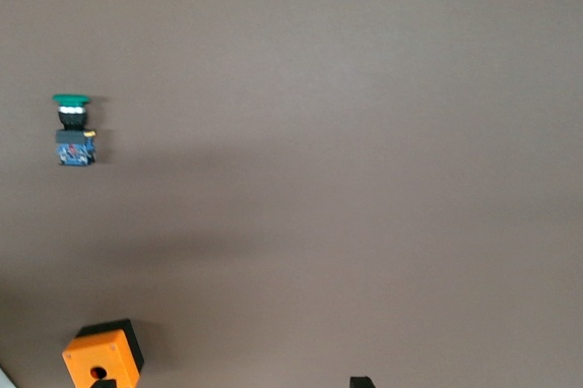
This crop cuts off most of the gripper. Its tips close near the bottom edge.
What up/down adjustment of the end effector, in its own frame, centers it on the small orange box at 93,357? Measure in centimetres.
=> down 12.5 cm
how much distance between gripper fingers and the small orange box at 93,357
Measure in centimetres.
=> approx 39.9 cm
